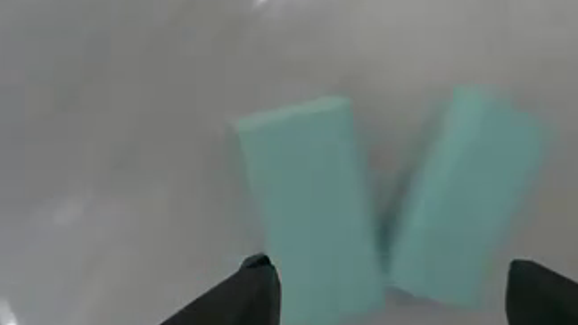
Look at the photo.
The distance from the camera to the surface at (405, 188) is 174 mm.
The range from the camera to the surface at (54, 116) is 147 mm.
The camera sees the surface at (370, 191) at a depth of 173 mm.
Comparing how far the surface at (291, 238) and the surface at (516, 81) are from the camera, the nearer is the surface at (291, 238).
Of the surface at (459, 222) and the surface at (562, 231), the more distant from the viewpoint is the surface at (562, 231).
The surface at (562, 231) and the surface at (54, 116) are 165 mm apart.
